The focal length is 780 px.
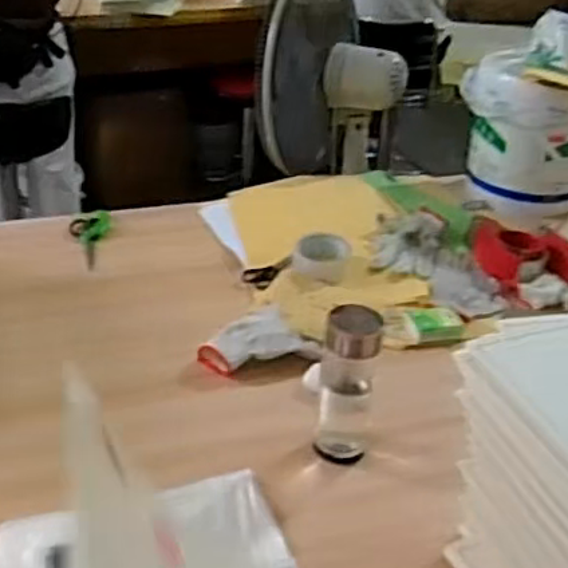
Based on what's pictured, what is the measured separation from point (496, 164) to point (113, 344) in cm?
75.9

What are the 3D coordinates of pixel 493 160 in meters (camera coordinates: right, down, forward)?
(0.371, -0.221, 1.436)

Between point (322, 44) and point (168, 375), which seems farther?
point (322, 44)

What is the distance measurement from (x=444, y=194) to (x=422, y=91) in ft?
3.47

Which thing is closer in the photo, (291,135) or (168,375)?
(168,375)

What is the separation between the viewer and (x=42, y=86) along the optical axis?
2.21 m

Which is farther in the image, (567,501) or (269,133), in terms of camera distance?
(269,133)

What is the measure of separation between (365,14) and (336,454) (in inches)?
73.56

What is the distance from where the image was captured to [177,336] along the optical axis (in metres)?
1.11

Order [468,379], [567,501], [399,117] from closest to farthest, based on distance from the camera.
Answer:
[567,501] → [468,379] → [399,117]

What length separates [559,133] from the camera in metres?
1.34

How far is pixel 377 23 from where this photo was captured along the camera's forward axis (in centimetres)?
246.0

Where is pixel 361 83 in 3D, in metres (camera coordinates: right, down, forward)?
(0.141, -0.373, 1.484)

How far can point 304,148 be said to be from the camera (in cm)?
165.8

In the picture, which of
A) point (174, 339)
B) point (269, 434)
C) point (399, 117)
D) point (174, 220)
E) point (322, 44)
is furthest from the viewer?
point (399, 117)

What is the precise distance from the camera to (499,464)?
725 mm

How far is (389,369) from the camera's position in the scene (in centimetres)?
104.9

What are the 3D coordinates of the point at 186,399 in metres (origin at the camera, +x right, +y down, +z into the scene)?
(-0.126, 0.150, 1.006)

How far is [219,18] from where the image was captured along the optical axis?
8.951 ft

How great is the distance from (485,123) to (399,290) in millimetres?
398

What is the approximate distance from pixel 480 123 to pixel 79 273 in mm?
758

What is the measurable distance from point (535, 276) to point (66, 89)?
1.51m

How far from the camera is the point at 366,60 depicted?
1.51 metres
